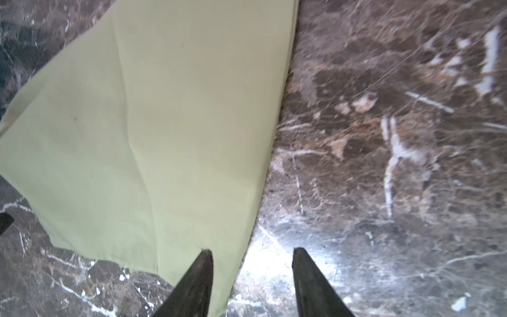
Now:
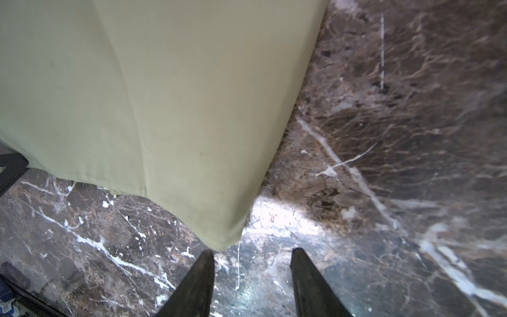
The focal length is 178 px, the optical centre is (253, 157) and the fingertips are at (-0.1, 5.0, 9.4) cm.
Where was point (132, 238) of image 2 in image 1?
[142, 308]
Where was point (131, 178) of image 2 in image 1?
[146, 260]
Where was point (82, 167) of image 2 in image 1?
[108, 249]
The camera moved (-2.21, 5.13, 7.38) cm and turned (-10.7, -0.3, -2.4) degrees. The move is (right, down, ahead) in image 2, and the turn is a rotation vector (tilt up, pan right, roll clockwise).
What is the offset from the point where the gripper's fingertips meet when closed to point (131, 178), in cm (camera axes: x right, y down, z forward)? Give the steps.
Same point in image 1: (146, 260)
Lens distortion: small, but non-square pixels can throw off triangulation
Depth: about 16.0 cm
Right of the camera: about -11.1 cm
Down from the camera: about 1.8 cm
From the fingertips = (right, down, depth) - fingertips = (-11.1, 1.8, 16.0) - (-0.1, 5.0, 9.4) = (-11.0, -3.2, 6.6) cm
Between the fingers? no
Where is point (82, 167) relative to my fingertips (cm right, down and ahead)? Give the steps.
Same point in image 1: (108, 249)
Lens distortion: small, but non-square pixels can throw off triangulation
Depth: about 18.2 cm
Right of the camera: about -17.6 cm
Down from the camera: about 0.9 cm
From the fingertips = (right, down, depth) - fingertips = (-17.6, 0.9, 18.2) - (-0.1, 5.0, 9.4) = (-17.5, -4.1, 8.8) cm
Between the fingers? no
